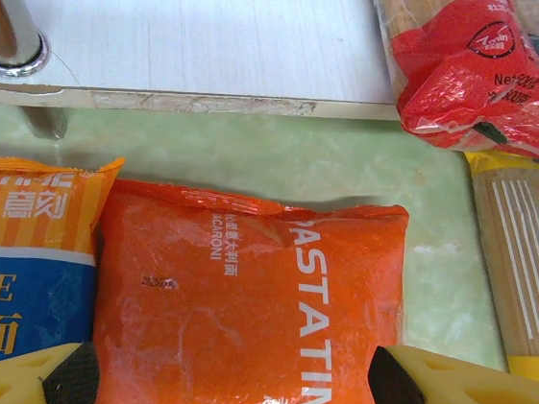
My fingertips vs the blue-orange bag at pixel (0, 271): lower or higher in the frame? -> Lower.
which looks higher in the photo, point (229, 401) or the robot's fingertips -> The robot's fingertips.
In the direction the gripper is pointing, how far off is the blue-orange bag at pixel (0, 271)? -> 5.7cm.
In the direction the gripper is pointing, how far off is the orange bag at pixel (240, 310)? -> 6.1cm.
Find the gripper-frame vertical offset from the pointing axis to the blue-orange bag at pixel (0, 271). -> 2.2cm down.
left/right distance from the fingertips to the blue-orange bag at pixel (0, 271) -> 10.0cm to the left.
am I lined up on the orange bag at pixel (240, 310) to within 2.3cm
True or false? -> False.
